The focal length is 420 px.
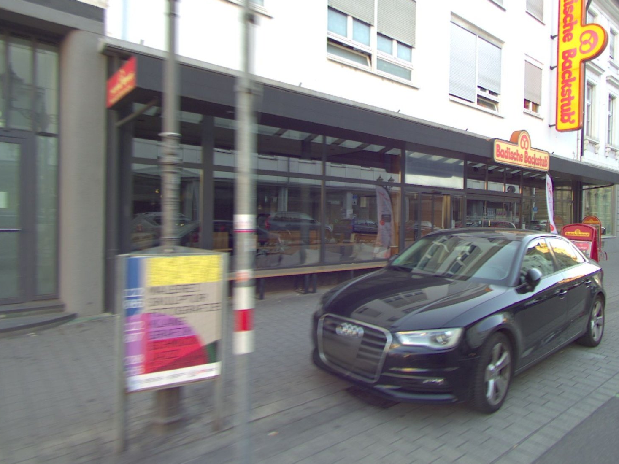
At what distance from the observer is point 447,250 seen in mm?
5235

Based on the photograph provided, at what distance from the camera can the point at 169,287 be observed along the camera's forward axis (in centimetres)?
684

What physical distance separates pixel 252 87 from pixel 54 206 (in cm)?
553

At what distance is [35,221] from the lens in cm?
609

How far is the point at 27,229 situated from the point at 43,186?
0.61m

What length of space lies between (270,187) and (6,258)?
908 cm

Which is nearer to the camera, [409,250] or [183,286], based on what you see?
[409,250]

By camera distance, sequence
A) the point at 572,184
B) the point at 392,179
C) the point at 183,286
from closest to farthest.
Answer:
the point at 183,286 < the point at 392,179 < the point at 572,184

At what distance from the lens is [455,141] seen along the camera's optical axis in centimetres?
842

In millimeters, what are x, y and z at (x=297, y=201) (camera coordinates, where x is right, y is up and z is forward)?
(-381, 950, 13574)

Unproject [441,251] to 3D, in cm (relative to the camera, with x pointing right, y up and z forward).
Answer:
(171, -24, 531)

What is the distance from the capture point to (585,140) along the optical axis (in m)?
16.3

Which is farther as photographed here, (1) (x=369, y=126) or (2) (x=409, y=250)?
(1) (x=369, y=126)

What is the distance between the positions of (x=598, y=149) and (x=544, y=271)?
1760 cm

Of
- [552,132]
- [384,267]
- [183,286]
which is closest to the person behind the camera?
[384,267]

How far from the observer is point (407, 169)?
395 inches

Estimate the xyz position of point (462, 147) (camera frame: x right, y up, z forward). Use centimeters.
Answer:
(322, 171, 861)

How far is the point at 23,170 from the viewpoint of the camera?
19.7 ft

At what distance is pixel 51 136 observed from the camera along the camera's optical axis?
6.18 meters

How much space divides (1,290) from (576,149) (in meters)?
18.3

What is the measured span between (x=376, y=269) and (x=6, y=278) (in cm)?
504

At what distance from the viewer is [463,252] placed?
14.3ft

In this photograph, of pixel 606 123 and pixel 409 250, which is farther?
pixel 606 123
